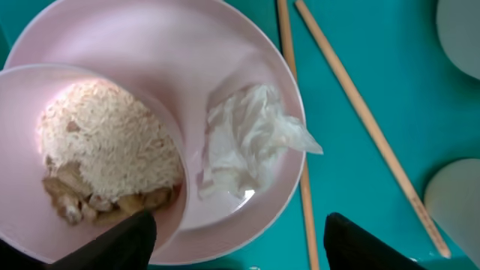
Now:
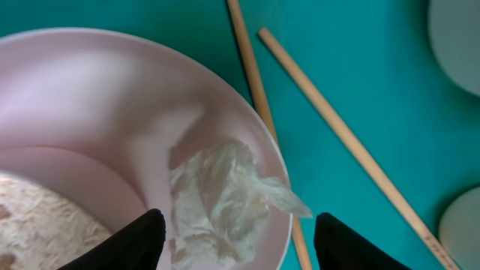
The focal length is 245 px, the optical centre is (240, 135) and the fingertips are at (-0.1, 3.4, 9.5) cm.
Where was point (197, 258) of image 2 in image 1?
[221, 187]
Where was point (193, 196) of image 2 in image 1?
[227, 131]
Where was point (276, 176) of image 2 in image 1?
[296, 117]
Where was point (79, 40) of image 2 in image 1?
out of view
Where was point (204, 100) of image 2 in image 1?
[244, 52]
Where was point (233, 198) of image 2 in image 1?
[263, 129]
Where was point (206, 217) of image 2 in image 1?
[234, 151]
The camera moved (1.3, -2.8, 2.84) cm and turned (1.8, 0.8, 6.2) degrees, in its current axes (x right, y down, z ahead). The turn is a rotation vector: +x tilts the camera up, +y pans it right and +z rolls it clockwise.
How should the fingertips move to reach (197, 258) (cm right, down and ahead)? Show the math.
Match in image 1: (221, 187)
Lens distortion: small
With the camera's turn undone = (221, 187) rotated by (-1.8, -0.8, -6.2) degrees = (224, 197)
Parallax in y = 197 - 258 = -61 px
Pixels from centre = 197 - 135 = 62 px
Depth = (focal length * move down - pixels from centre * move ahead) / parallax = (245 * (-2.8) - 62 * 2.84) / (-61) = (-686 - 176.08) / (-61) = -862.08 / (-61) = 14.1 cm
Right of the camera = (x - centre x) * depth / focal length = (197 - 240) * 14.1 / 245 = -2.5 cm
Down from the camera = (y - centre y) * depth / focal length = (258 - 135) * 14.1 / 245 = 7.1 cm
From the fingertips = (right, down, depth) - fingertips = (-2.5, 7.1, 14.1) - (-0.1, 3.4, 9.5) = (-2.4, 3.7, 4.6) cm
Would closing now pinch that exact spot? no
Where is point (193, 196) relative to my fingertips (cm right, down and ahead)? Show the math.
Match in image 1: (227, 131)
Lens distortion: small
With the camera's turn undone = (227, 131) rotated by (-1.8, -0.8, -6.2) degrees = (224, 140)
Parallax in y = 140 - 196 = -56 px
Pixels from centre = 140 - 135 = 5 px
Depth = (focal length * move down - pixels from centre * move ahead) / parallax = (245 * (-2.8) - 5 * 2.84) / (-56) = (-686 - 14.2) / (-56) = -700.2 / (-56) = 12.5 cm
Right of the camera = (x - centre x) * depth / focal length = (193 - 240) * 12.5 / 245 = -2.4 cm
Down from the camera = (y - centre y) * depth / focal length = (196 - 135) * 12.5 / 245 = 3.1 cm
From the fingertips = (right, down, depth) - fingertips = (-2.4, 3.1, 12.5) - (-0.1, 3.4, 9.5) = (-2.3, -0.3, 3.0) cm
Would closing now pinch that exact spot? no
